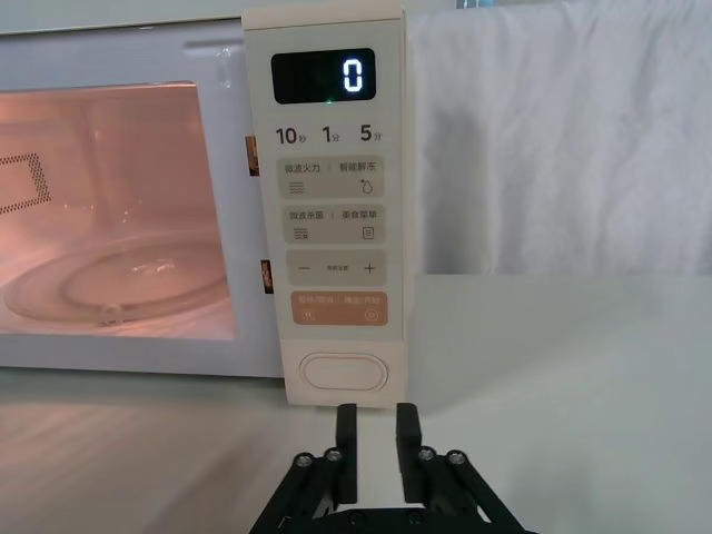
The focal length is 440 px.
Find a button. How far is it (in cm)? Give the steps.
Pixel: (342, 372)
Edges: (300, 372), (387, 372)
Span in the image = 387 − 300 = 87 px
Real span ≈ 5.7 cm
Depth = focal length × real span ÷ span in the image = 440 × 5.7 ÷ 87 = 28.8 cm
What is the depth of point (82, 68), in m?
0.232
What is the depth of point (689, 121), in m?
0.523
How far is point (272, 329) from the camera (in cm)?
30.3
